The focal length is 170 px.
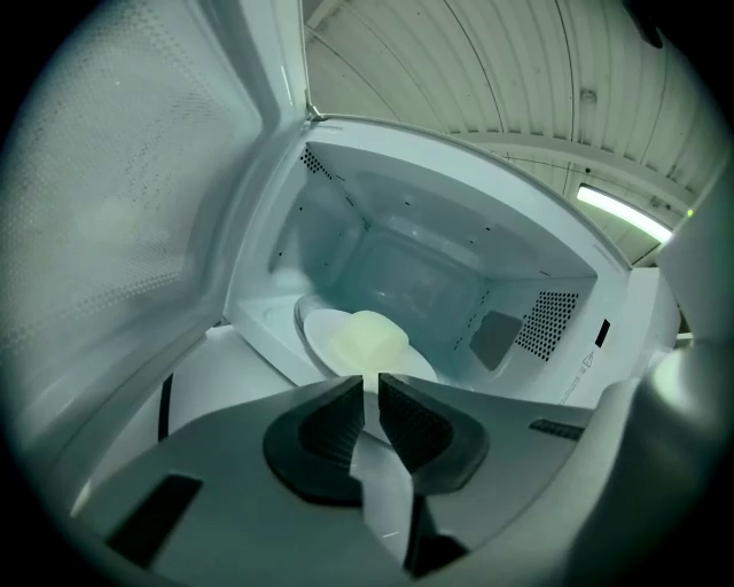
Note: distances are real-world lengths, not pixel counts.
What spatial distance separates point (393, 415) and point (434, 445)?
2.8 cm

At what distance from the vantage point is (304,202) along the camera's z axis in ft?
0.64

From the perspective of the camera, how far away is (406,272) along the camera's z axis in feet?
1.16

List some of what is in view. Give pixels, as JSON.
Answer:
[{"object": "open door", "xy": [116, 228]}, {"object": "white dish", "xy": [334, 343]}]

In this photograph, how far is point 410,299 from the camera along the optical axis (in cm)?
35.6

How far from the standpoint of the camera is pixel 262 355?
17.0cm

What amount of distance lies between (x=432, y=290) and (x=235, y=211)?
0.34 meters

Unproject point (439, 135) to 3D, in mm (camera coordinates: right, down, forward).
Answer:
(53, -115, 97)

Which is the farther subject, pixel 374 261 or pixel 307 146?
pixel 374 261

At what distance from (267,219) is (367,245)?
0.24 metres

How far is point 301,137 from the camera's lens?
4.92 inches

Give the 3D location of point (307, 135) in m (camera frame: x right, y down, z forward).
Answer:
(-0.057, -0.148, 0.127)

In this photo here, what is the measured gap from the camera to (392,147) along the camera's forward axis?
0.362ft

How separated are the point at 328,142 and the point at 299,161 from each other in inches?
1.31

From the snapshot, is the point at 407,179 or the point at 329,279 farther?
the point at 329,279

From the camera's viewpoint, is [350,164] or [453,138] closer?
[453,138]

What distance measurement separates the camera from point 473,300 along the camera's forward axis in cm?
31.5

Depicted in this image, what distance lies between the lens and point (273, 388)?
141 mm
